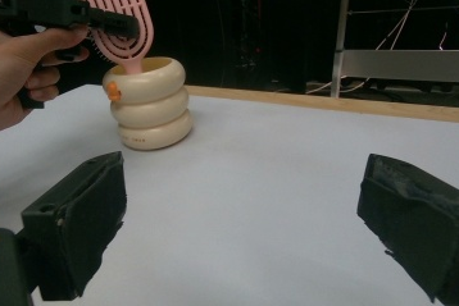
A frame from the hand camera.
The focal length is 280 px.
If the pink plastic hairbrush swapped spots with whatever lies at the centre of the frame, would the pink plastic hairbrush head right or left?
right
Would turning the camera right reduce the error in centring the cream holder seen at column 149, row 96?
no
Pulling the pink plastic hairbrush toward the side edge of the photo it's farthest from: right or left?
right
